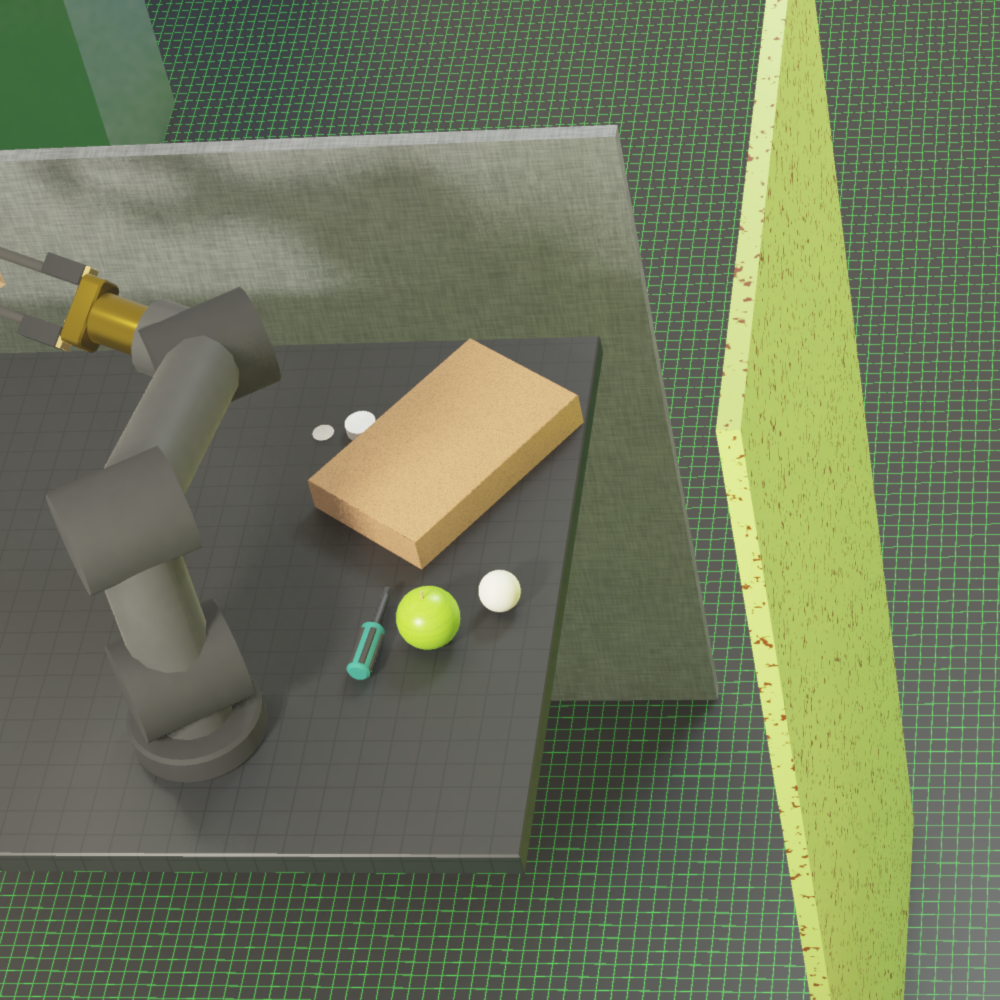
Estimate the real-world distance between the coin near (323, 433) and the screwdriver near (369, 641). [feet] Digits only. 1.1
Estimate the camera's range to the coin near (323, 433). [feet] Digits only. 12.0
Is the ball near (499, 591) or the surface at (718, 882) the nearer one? ball near (499, 591)
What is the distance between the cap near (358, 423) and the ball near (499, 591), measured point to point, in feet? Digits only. 1.1
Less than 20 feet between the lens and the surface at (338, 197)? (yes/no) Yes.
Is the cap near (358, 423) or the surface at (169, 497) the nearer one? surface at (169, 497)
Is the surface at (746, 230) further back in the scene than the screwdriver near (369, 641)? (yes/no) No.
